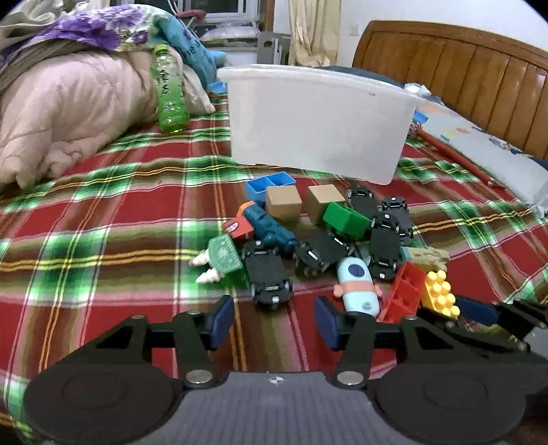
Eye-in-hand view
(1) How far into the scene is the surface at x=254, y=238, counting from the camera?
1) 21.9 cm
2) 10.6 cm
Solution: 1) 21.9 cm
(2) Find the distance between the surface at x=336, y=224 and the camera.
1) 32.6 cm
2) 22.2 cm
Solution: 2) 22.2 cm
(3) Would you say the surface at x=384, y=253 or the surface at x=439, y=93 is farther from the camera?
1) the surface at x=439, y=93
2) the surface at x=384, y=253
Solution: 1) the surface at x=439, y=93
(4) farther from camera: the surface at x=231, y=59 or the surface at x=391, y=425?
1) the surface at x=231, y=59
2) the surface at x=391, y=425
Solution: 1) the surface at x=231, y=59
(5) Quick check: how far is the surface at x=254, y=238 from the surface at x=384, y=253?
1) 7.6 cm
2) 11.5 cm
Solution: 2) 11.5 cm
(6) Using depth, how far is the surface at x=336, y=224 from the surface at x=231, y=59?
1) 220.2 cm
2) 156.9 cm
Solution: 1) 220.2 cm
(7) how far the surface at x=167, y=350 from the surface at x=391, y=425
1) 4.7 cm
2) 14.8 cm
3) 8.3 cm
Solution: 2) 14.8 cm
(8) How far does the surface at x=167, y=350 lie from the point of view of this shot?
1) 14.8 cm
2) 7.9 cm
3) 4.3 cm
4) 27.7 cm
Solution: 1) 14.8 cm
